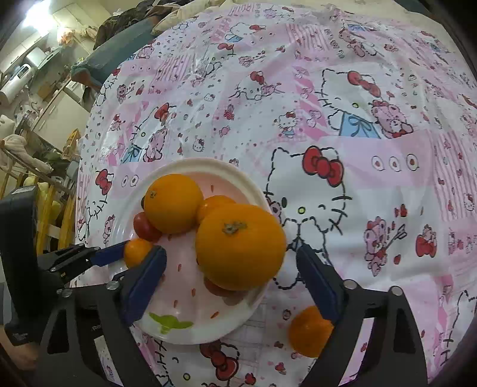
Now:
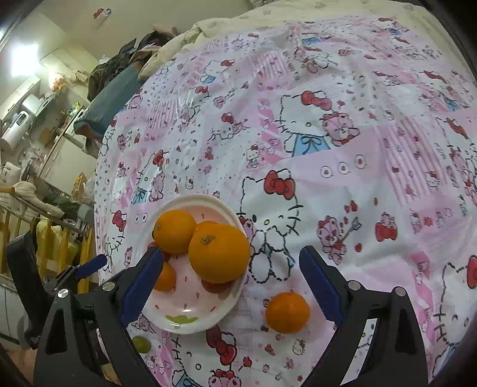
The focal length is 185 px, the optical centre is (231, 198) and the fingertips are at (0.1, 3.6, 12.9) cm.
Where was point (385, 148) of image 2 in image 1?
[434, 156]
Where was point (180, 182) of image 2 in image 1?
[187, 141]
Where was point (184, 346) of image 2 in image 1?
[170, 350]
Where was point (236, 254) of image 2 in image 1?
[271, 253]
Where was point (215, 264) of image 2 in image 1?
[241, 265]
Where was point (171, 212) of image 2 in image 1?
[171, 178]
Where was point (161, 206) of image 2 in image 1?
[158, 168]
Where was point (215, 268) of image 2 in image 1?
[240, 269]
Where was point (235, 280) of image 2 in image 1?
[257, 286]
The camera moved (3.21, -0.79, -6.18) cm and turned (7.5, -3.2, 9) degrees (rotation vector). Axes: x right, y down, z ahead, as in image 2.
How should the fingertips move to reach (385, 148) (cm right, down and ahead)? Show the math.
Match in image 1: (434, 156)
Lens distortion: too large to triangulate
Depth by eye: about 15.3 cm
Right of the camera: about 18.1 cm
Down from the camera: about -5.8 cm
Offset = (right, down, depth) - fingertips = (18.1, -5.8, 15.3) - (0.1, 3.6, 12.9) = (18.0, -9.4, 2.4) cm
Between the fingers? no
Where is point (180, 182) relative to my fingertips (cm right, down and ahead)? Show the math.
Match in image 1: (187, 141)
Lens distortion: too large to triangulate
Depth by eye: about 30.6 cm
Right of the camera: about -8.6 cm
Down from the camera: about -2.7 cm
Offset = (right, down, depth) - fingertips = (-8.6, -2.7, 30.6) - (0.1, 3.6, 12.9) = (-8.7, -6.3, 17.7) cm
Between the fingers? no
